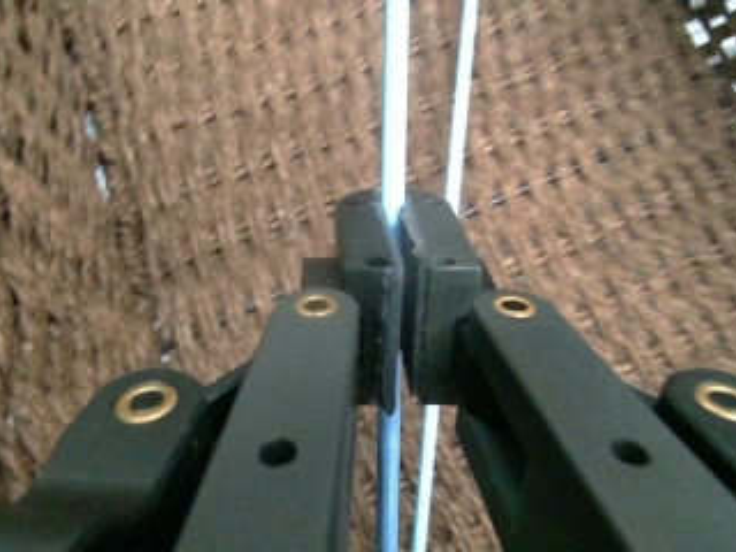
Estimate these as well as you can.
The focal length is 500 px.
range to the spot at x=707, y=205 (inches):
8.0
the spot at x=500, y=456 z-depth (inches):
3.0
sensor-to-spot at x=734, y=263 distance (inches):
7.8
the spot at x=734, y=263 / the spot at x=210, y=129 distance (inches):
8.3
